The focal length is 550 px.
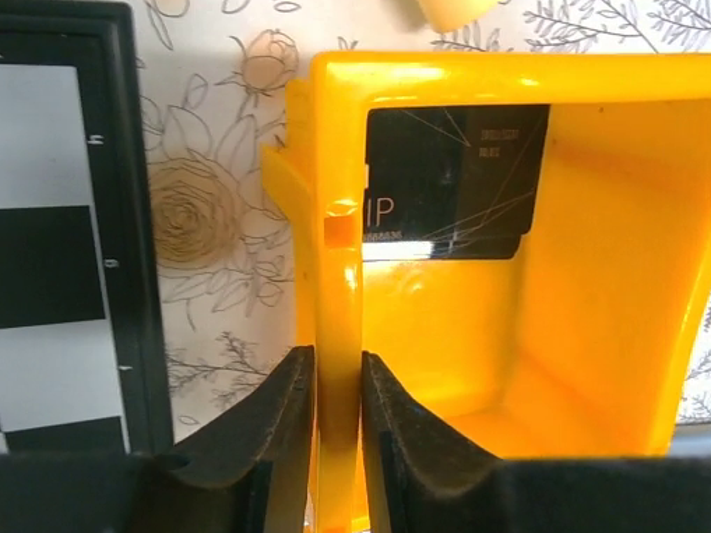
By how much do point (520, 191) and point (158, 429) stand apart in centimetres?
15.7

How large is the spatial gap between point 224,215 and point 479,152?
0.094 metres

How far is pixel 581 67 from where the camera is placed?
122 mm

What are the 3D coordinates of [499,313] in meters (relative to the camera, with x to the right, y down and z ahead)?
(0.061, 0.020, 0.234)

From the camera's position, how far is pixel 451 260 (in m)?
0.219

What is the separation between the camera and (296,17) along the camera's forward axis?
0.172m

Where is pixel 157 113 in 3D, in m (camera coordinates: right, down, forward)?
(-0.061, -0.047, 0.169)

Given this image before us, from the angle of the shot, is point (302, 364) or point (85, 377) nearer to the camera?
point (302, 364)

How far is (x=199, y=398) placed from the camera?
0.207 metres

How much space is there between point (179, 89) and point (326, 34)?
4.9 centimetres

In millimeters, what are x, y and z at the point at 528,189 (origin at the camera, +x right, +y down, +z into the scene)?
(65, -29, 210)

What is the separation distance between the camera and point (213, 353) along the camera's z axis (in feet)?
0.666

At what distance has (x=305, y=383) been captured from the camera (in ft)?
0.373

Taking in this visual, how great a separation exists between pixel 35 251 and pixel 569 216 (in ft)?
0.567

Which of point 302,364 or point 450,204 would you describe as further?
point 450,204

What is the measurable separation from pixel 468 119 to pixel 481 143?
1.0 centimetres

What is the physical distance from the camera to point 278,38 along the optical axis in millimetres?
173

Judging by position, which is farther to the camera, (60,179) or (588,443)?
(588,443)

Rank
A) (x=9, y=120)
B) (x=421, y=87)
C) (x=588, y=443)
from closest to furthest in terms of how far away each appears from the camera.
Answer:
(x=421, y=87) → (x=9, y=120) → (x=588, y=443)

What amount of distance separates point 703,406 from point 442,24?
27.3cm

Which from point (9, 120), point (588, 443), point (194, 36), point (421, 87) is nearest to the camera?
point (421, 87)

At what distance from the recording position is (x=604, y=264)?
0.187m

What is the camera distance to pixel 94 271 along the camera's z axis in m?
0.159
